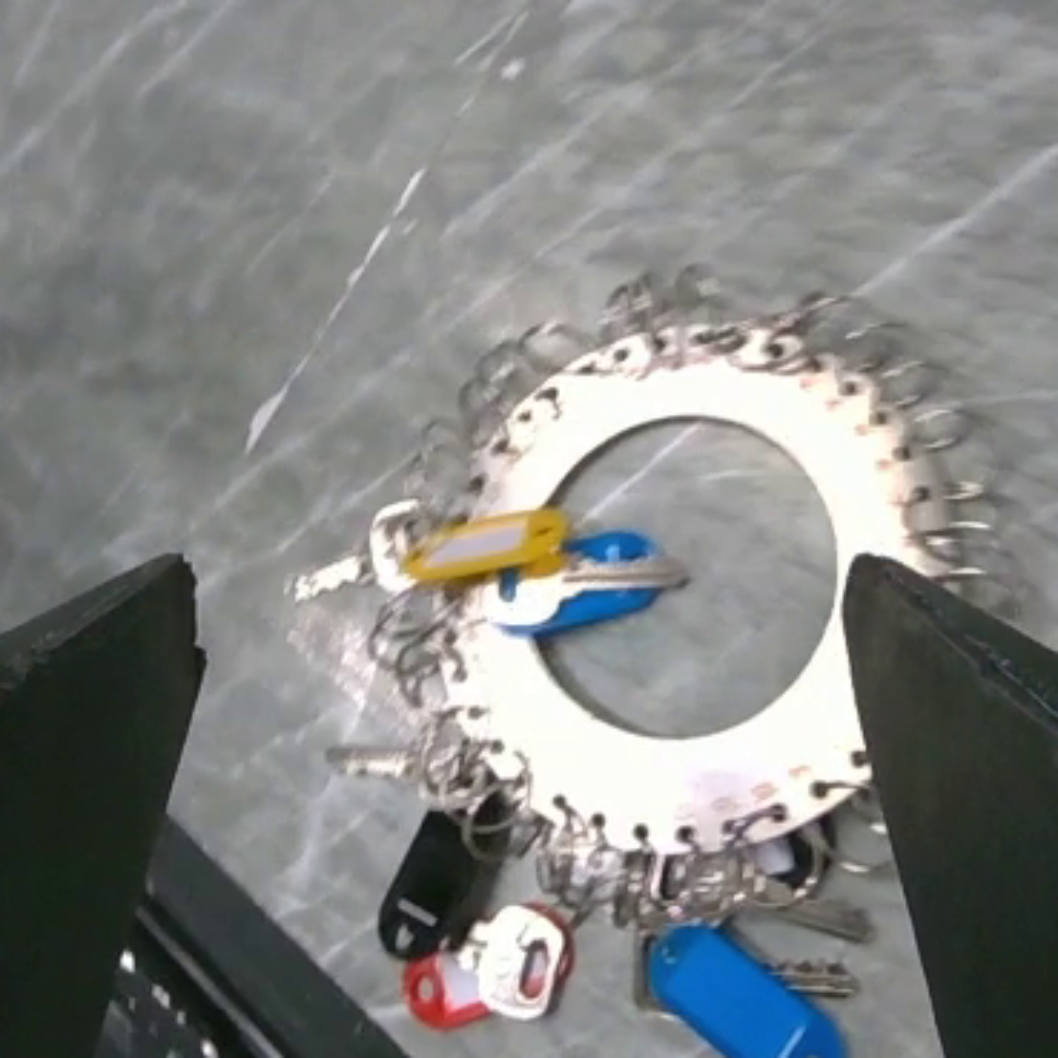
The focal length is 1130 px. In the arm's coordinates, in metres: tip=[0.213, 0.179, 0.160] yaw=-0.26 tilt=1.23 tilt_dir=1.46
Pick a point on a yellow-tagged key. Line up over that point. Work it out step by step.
Yellow-tagged key: pixel (474, 549)
Going straight down, the gripper lands at: (776, 692)
Gap right in the image ≈ -0.078 m
Gap up in the image ≈ 0.040 m
Image right, in the arm's axes = (cos(yaw), sin(yaw)) = (cos(-0.26), sin(-0.26)) = (0.966, -0.257)
Image up, in the arm's axes = (-sin(yaw), cos(yaw)) = (0.257, 0.966)
Move = gap right × image right + gap up × image up = -0.078 × (0.966, -0.257) + 0.040 × (0.257, 0.966) = (-0.065, 0.059) m
New position = tip + move = (0.213, 0.179) + (-0.065, 0.059) = (0.148, 0.238) m
Distance to move = √((-0.065)² + 0.059²) = 0.088 m
Lined up before moving (within 0.02 m)? 0.088 ≥ 0.02, so no
